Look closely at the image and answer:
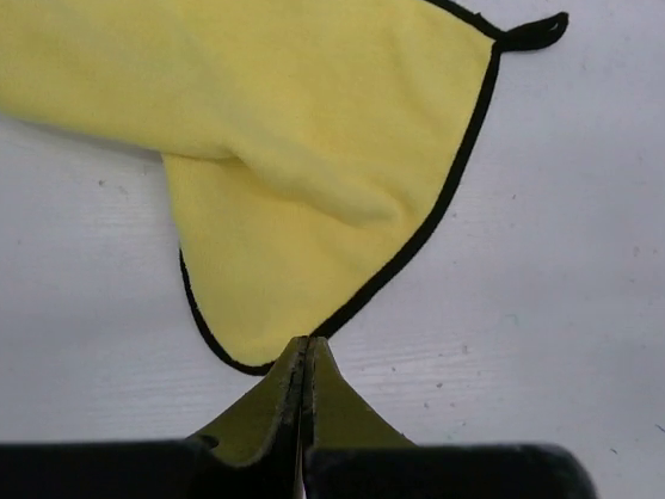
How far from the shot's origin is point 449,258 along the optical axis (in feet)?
0.988

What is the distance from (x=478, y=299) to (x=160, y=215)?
20.5cm

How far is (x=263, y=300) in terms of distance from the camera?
276mm

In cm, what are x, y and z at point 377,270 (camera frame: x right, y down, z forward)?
(2.8, 1.3, 29.2)

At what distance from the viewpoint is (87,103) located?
250mm

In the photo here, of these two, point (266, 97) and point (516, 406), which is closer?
point (266, 97)

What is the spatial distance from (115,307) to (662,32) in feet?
1.345

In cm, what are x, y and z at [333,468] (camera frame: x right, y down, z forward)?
(0.0, 1.5, 3.2)

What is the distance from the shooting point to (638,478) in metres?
0.322

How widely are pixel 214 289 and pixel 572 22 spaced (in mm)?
297

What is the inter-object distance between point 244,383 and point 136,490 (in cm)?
26.0

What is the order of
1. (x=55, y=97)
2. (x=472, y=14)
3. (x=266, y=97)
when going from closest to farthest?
(x=55, y=97), (x=266, y=97), (x=472, y=14)

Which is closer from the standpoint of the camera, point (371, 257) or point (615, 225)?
point (371, 257)

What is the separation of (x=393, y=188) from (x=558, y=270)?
12.8cm

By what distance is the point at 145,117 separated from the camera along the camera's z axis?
0.251 metres

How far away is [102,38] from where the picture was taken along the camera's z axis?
0.253 meters

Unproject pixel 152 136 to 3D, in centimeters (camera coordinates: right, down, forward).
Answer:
(-9.7, -6.1, 25.3)

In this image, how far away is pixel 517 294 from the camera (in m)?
0.309

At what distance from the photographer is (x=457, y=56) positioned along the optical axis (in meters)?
0.304

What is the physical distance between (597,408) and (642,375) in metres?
0.042

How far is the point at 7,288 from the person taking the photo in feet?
0.850

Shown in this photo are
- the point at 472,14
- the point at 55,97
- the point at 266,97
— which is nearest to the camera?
the point at 55,97
